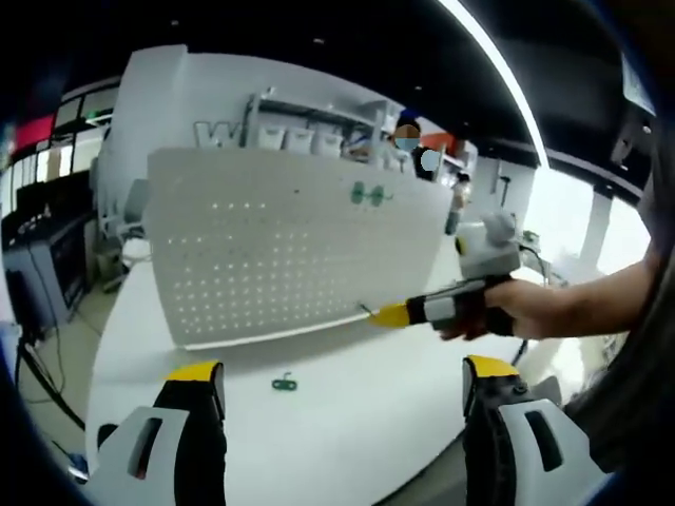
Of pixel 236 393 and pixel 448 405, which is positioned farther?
pixel 448 405

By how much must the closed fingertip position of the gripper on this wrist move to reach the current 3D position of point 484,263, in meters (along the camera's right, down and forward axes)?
(0.150, -0.045, 0.072)

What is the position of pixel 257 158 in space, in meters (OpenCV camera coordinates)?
(-0.126, -0.151, 0.302)

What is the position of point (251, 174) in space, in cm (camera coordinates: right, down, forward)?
(-13.6, -12.7, 30.7)

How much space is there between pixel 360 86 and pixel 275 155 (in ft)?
10.871

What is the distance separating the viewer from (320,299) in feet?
1.578

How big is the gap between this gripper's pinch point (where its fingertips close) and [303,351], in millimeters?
349

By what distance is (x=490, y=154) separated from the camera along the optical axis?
411.4 cm

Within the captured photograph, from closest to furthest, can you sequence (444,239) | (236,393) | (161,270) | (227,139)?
(161,270) → (236,393) → (444,239) → (227,139)

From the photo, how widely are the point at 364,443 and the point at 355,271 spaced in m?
0.354

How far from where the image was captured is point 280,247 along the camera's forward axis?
38.3 cm

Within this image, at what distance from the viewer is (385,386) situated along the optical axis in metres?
0.374

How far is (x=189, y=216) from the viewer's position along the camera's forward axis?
27.9 centimetres

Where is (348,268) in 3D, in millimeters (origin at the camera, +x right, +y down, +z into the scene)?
(17, 22, 486)

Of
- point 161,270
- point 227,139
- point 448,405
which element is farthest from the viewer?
point 227,139

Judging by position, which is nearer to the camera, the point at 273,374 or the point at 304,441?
the point at 304,441

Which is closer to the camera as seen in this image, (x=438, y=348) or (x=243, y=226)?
(x=243, y=226)

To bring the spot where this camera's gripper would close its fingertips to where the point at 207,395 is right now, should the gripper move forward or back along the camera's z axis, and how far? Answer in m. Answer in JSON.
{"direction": "back", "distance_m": 0.058}

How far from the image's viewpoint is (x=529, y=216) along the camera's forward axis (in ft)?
11.846

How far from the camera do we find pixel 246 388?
1.040 feet

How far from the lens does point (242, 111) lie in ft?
6.781

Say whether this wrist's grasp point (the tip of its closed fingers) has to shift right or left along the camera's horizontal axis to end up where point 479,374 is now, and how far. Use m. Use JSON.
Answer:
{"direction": "right", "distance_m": 0.064}

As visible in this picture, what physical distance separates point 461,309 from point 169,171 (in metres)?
0.410

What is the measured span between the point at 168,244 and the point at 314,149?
2227mm

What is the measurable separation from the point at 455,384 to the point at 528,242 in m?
3.792

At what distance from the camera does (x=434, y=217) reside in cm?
58.2

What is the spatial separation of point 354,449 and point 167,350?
39.8 centimetres
